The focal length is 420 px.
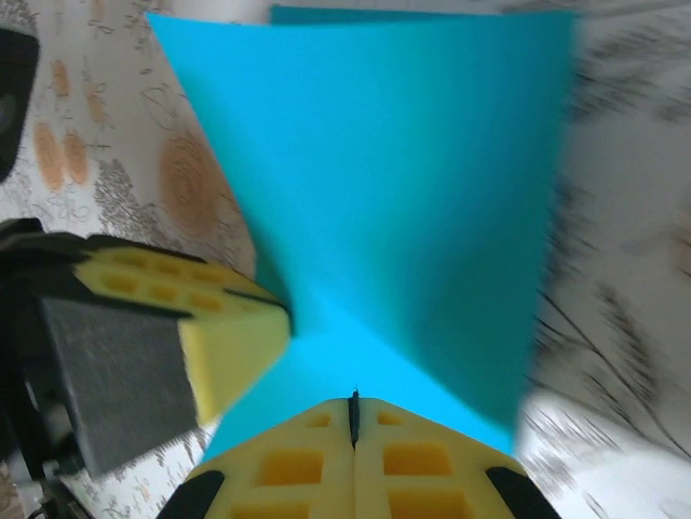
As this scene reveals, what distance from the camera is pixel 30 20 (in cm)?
22.1

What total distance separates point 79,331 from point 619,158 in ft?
0.41

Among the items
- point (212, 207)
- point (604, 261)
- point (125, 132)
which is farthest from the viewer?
point (125, 132)

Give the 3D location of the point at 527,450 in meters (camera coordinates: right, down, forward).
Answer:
(0.043, 0.046, 0.101)

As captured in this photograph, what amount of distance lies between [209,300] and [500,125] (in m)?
0.09

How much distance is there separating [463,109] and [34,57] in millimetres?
119

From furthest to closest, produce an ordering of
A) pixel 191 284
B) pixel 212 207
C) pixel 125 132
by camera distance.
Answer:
pixel 125 132, pixel 212 207, pixel 191 284

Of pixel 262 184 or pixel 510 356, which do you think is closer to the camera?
pixel 510 356

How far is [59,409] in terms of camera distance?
0.386 ft

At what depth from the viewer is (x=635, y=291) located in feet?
0.26

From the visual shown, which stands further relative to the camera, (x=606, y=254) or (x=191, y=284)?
(x=191, y=284)

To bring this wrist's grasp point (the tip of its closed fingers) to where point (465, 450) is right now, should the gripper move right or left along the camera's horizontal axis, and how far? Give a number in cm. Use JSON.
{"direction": "right", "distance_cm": 1.8}

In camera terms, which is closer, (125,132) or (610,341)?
(610,341)

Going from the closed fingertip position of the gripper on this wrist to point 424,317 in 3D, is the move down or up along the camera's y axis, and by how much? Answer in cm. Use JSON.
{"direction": "up", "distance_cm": 2.0}

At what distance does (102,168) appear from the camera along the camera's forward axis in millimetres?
209

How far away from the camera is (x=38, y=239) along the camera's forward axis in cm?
12.9

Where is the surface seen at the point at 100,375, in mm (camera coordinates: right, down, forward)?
(-65, 30, 109)

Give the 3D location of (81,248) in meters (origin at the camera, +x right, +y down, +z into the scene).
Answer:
(-0.083, -0.003, 0.129)

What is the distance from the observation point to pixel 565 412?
9.4 centimetres

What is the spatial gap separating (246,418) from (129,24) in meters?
0.17

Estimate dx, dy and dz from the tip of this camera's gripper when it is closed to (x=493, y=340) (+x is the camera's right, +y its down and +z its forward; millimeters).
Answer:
(34, -16, 7)

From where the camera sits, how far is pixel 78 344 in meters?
0.10

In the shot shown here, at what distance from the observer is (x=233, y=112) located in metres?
0.14

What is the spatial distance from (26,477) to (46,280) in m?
0.06

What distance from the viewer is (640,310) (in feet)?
0.26

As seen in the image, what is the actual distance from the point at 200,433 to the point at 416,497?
7.11 inches

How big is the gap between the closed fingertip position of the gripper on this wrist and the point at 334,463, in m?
0.03
